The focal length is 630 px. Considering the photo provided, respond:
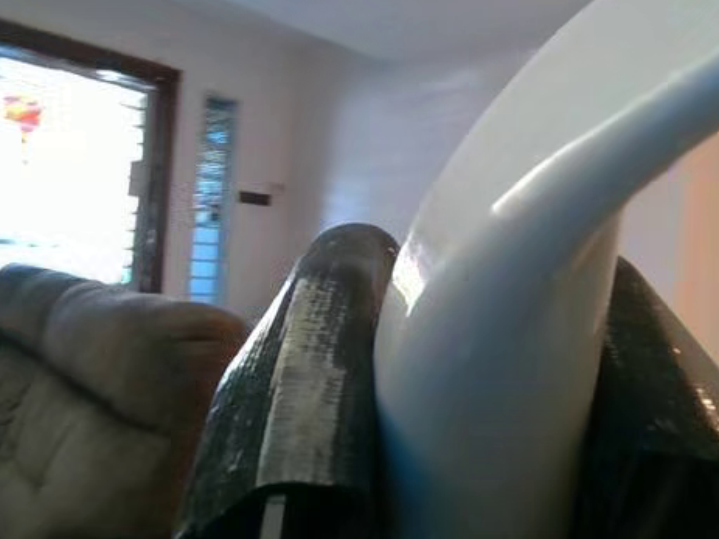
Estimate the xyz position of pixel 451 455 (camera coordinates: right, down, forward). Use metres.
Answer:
(0.008, 0.017, 0.059)

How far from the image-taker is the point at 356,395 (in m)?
0.059

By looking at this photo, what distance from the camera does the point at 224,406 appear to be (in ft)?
0.198

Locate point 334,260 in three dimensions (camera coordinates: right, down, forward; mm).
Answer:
(-3, -1, 74)

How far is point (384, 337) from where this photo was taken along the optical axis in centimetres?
6.1

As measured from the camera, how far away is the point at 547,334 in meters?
0.055

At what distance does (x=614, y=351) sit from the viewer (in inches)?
2.49

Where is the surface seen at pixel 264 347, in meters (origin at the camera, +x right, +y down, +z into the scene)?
(-0.009, 0.008, 0.064)

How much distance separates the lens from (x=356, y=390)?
0.060 m

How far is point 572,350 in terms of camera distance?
0.185ft

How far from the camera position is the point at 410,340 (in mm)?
57

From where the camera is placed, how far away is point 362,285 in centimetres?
7.0
